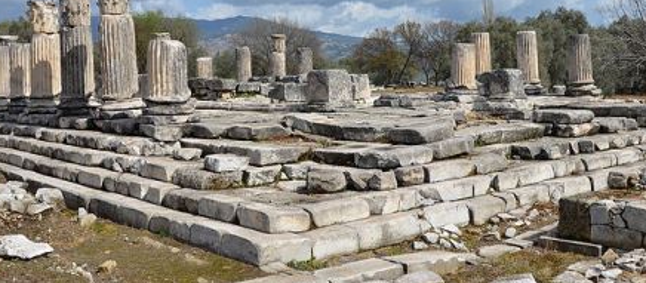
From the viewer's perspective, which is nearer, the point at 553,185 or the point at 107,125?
the point at 553,185

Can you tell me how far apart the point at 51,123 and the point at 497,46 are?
36.7m

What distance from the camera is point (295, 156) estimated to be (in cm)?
946

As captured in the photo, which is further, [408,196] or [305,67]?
[305,67]

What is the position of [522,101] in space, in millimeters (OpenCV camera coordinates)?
(5164, -1036, 18432)

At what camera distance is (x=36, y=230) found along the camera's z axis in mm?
8208

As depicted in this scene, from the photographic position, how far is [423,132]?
946cm

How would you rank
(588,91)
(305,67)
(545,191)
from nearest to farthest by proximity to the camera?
(545,191)
(588,91)
(305,67)

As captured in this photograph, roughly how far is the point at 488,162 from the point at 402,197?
1865 mm

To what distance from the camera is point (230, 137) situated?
11.3m

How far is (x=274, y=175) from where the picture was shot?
9.02 metres

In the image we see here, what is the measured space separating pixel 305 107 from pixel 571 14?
40760 millimetres

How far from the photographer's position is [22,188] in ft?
34.0

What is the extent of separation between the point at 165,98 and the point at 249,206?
5801 mm

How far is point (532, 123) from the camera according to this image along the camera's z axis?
12406 millimetres

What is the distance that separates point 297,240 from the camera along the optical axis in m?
6.62

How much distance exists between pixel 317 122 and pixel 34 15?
9588 millimetres

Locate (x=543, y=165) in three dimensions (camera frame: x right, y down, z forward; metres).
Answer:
(3.03, 0.33, 9.81)

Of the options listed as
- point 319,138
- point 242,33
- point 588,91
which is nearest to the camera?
point 319,138

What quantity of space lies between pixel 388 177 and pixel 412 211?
552mm

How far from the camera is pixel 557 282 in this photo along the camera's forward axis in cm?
592

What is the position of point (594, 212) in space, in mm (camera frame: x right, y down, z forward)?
(2738, 716, 7164)

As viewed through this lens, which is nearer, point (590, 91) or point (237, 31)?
point (590, 91)
